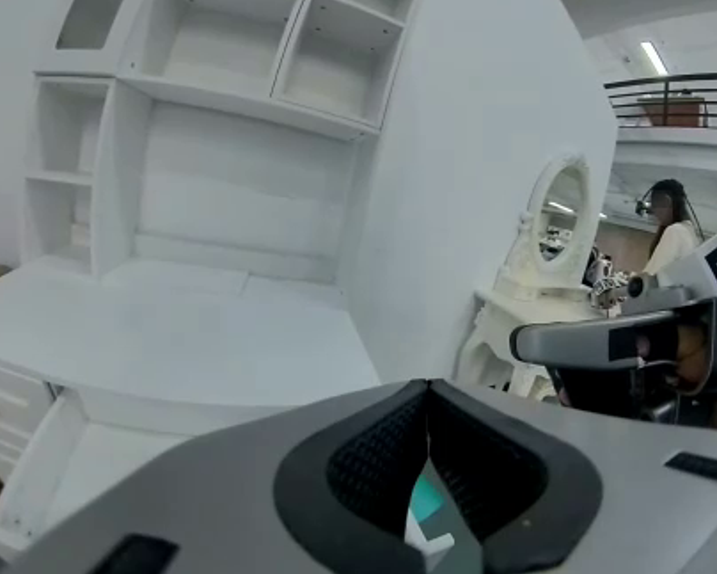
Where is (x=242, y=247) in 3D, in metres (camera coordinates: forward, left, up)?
(0.900, 0.394, 0.123)

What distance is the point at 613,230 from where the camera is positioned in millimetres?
4232

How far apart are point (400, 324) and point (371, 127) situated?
2.660ft

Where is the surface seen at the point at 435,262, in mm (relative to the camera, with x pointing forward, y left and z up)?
(1105, -326, 103)

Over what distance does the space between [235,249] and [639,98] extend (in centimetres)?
527.3

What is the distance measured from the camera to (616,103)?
2.352 meters

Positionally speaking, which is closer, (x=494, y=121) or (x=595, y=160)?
(x=494, y=121)

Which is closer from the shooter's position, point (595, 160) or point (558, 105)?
point (558, 105)

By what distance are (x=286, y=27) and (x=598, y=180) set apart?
1.908 meters

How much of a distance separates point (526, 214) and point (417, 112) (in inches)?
29.97

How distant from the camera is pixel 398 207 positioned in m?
0.965

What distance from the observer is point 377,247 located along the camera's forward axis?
3.294 feet

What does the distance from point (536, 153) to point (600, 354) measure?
1.364m

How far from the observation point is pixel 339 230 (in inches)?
37.63

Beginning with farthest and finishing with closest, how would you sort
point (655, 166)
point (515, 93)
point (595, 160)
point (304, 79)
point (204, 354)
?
1. point (655, 166)
2. point (595, 160)
3. point (515, 93)
4. point (304, 79)
5. point (204, 354)

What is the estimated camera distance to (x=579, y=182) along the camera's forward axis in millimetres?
1162

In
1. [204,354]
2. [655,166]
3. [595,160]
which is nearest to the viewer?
[204,354]

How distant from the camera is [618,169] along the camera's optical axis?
275.8 centimetres

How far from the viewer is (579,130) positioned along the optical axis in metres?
1.038

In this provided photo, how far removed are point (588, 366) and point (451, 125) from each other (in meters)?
1.053

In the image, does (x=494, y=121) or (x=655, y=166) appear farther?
(x=655, y=166)

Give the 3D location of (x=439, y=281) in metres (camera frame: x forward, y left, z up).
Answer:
(1.150, -0.354, 0.019)

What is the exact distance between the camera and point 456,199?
3.346 ft
